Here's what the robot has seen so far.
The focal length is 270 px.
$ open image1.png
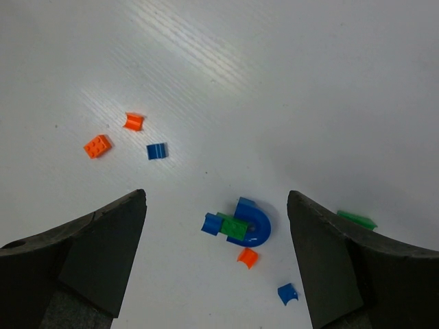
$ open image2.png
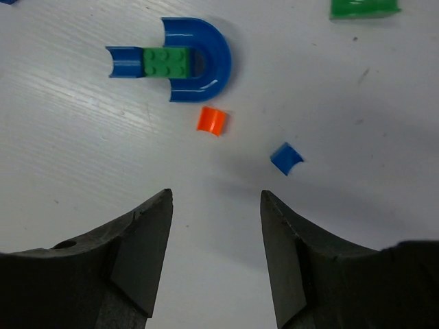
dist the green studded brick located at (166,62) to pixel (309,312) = 5.2 inches
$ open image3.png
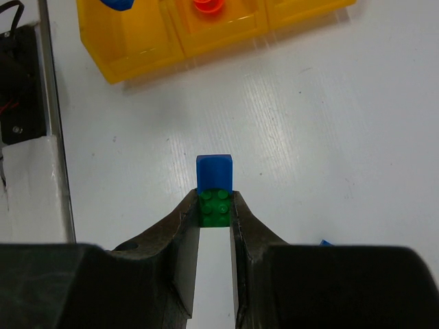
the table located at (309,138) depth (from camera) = 14.2 inches
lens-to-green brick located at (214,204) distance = 4.7 inches
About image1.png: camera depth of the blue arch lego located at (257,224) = 10.4 inches
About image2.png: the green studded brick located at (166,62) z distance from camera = 5.7 inches
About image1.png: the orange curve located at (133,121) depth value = 11.0 inches
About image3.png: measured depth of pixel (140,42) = 16.6 inches
